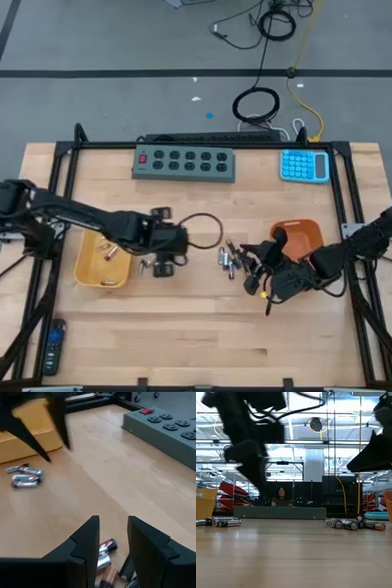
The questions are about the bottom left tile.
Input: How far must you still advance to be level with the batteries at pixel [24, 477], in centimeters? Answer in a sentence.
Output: The axial distance from the jaws to the batteries at pixel [24, 477] is 19.7 cm.
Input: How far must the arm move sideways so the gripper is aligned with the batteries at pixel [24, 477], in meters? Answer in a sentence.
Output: In the left-right direction, the batteries at pixel [24, 477] is displaced from the claw by 0.137 m left.
